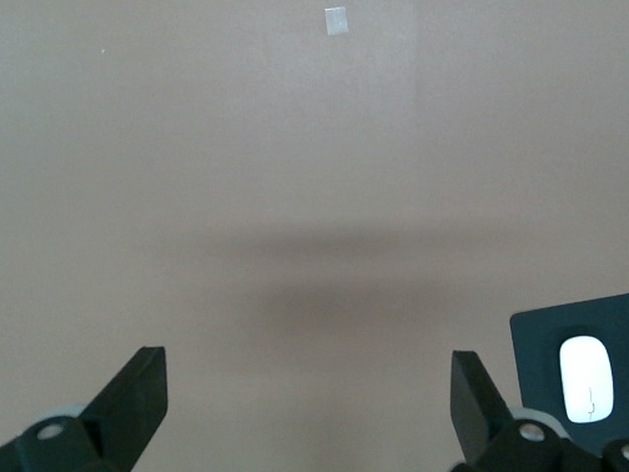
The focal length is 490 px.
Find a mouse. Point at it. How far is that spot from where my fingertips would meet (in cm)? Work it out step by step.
Where the fingertips would meet: pixel (310, 360), depth ≈ 16.4 cm
Mouse: pixel (587, 378), depth ≈ 57.4 cm
Forward = object depth − fingertip depth = 57.4 − 16.4 = 41.0 cm
Right of the fingertips ≈ 30.5 cm
Down from the fingertips ≈ 17.8 cm
Total distance = √(forward² + right² + down²) = √(41.0² + 30.5² + 17.8²) = 54.1 cm
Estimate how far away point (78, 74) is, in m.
0.575
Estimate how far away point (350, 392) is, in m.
0.609
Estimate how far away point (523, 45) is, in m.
0.553
